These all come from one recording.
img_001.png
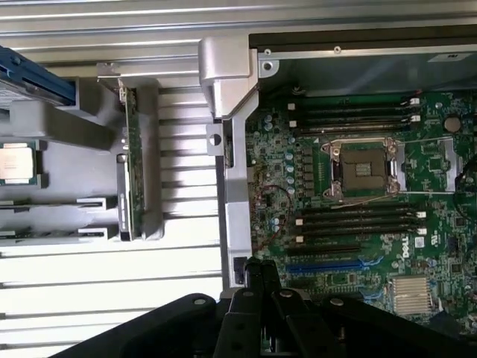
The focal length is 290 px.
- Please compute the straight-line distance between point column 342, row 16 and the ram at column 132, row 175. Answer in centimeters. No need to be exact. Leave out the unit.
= 32
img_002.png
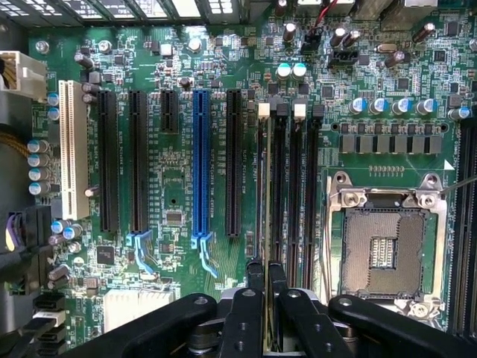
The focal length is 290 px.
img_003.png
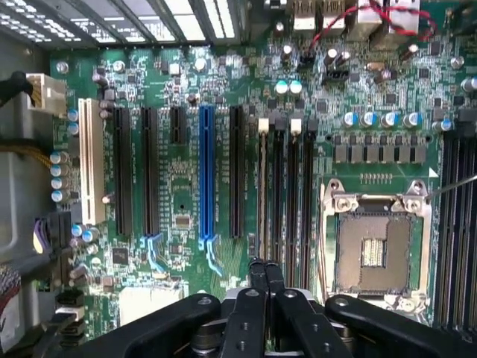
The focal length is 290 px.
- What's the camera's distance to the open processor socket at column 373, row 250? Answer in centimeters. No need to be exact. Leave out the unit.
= 20
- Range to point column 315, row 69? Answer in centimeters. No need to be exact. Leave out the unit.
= 20
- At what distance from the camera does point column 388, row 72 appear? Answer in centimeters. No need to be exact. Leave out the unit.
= 18
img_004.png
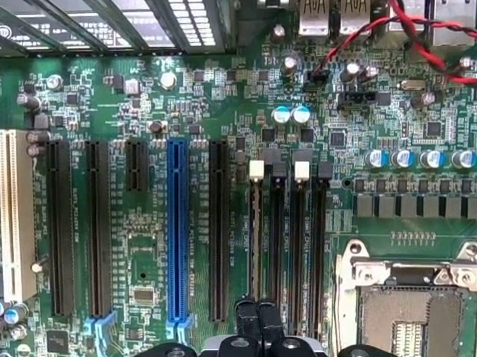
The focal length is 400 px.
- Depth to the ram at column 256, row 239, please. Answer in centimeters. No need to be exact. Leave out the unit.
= 20
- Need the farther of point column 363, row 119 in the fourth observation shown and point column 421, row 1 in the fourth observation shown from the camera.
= point column 363, row 119 in the fourth observation shown
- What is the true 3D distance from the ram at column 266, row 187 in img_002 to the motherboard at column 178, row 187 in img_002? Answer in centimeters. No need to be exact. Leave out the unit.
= 6
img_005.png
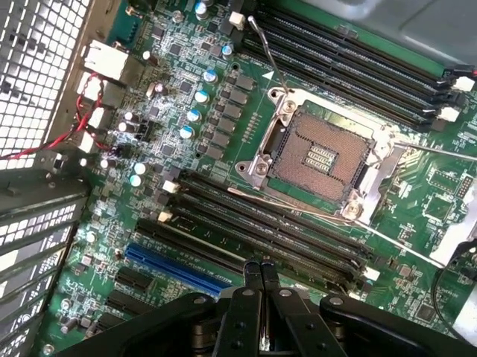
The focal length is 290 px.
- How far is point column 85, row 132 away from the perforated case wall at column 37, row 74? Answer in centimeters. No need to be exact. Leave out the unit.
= 5
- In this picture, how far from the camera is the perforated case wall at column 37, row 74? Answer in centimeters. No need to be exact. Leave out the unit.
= 15
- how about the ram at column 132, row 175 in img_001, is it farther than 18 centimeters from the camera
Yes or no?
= yes
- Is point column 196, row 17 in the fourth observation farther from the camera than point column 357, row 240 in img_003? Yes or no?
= no
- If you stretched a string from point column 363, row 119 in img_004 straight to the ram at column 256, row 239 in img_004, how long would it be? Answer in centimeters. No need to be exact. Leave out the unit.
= 8
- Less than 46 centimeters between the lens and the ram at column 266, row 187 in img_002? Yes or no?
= yes
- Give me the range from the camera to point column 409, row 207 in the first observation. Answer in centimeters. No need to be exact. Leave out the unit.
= 36
